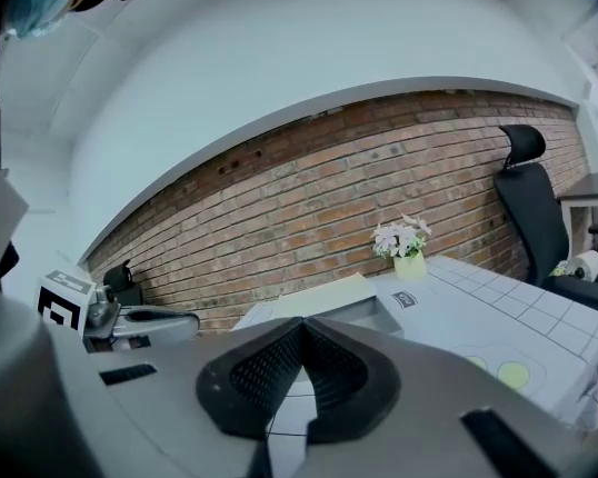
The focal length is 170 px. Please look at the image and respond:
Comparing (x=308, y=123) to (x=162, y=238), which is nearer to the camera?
(x=308, y=123)

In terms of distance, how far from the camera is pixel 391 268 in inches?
24.00

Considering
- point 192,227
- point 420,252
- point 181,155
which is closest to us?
point 420,252

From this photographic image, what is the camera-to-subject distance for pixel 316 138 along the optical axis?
62.8 centimetres

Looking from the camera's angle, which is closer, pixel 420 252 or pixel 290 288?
pixel 420 252

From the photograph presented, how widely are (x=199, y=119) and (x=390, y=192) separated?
85.4 centimetres

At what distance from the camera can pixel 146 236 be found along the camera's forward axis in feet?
2.842

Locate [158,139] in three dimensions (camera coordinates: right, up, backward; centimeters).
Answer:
(-71.2, 50.3, -62.8)

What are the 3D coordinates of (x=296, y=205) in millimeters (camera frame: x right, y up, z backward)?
(-11, 136, -666)

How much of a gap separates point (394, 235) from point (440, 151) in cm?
46.8

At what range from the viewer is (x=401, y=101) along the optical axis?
538 mm

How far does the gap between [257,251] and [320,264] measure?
10.85 inches

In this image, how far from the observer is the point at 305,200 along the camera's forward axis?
657mm

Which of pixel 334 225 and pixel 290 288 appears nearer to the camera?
pixel 334 225

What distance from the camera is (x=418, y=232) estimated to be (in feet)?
1.537

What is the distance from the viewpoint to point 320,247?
2.164 ft

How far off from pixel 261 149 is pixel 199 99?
15.63 inches

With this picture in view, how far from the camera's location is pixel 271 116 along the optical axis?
20.88 inches

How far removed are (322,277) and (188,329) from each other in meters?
0.552

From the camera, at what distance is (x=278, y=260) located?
698mm

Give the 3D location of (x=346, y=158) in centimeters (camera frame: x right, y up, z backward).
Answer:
(18.7, 31.9, -61.3)

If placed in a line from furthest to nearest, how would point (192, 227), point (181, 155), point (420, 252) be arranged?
point (192, 227), point (181, 155), point (420, 252)

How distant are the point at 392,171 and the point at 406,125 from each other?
0.750ft
